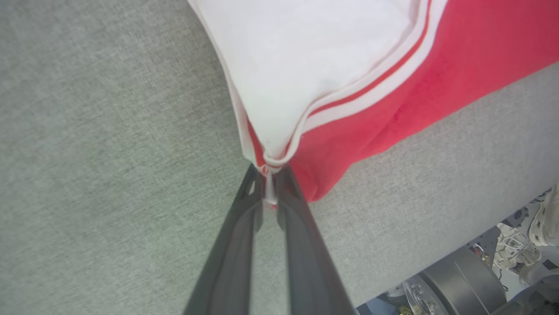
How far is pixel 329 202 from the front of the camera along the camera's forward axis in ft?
0.43

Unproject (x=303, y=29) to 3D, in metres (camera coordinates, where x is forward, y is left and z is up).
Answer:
(0.101, -0.012, 0.057)

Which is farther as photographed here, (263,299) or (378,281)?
(378,281)

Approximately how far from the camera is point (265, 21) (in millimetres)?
98

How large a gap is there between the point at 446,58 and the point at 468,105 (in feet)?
0.13

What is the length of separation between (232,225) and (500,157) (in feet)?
0.65

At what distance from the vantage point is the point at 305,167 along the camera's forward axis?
118mm

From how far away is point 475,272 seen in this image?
307 millimetres

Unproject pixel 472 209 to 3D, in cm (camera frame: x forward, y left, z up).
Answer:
(16.3, -15.2, -4.7)

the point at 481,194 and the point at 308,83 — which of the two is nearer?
the point at 308,83

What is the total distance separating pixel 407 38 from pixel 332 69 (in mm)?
42

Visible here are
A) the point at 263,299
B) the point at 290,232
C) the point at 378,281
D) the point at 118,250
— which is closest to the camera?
the point at 290,232

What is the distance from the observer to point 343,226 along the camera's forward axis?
139 mm

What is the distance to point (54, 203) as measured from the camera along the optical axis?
0.340 feet

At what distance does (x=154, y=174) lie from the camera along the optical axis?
0.11 m

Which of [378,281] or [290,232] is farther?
[378,281]

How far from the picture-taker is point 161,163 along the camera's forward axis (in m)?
0.11

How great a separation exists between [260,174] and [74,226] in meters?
0.11

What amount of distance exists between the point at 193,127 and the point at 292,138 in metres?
0.05

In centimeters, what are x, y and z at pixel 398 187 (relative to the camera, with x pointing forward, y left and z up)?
(13.8, -7.8, -2.4)

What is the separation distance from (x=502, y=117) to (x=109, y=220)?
0.821ft

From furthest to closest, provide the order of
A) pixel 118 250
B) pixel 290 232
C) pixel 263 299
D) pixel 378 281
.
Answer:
pixel 378 281
pixel 263 299
pixel 118 250
pixel 290 232

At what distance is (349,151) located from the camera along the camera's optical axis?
11.7cm
